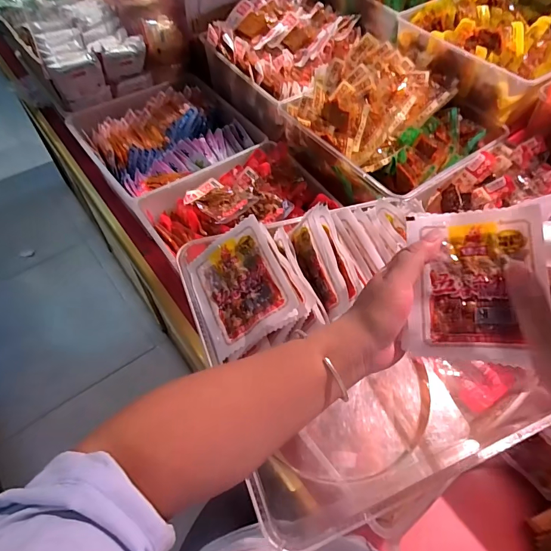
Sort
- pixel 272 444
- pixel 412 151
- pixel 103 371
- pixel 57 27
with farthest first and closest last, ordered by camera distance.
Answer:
pixel 103 371 > pixel 57 27 > pixel 412 151 > pixel 272 444

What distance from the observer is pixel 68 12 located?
0.812 metres

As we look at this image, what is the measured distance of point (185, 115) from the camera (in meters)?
0.816

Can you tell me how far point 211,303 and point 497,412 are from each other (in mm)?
377

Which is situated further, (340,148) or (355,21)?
(355,21)

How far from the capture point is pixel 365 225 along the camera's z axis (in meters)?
0.447

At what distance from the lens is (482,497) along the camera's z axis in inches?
22.52

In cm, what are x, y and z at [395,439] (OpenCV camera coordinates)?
(14.7, 20.0, 47.1)

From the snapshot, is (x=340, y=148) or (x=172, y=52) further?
(x=172, y=52)

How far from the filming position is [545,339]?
0.791 feet

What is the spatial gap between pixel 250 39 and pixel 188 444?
0.796m

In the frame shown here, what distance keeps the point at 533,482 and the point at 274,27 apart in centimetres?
91.0

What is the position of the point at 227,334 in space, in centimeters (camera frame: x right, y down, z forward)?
(-4.5, 5.6, 37.4)

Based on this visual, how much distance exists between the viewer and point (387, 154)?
71.3cm

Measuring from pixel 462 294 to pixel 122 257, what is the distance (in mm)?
1446

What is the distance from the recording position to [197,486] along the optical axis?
256 mm

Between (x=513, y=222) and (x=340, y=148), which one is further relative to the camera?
(x=340, y=148)

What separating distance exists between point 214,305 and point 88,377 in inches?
64.71

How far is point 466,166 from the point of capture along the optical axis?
0.629m

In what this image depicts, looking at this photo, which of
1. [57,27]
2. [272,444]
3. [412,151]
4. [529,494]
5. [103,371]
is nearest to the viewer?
[272,444]

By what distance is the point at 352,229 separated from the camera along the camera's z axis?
44.1cm

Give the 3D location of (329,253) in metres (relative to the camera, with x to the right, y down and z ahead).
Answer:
(0.054, -0.021, 0.390)

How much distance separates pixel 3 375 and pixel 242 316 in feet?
5.089
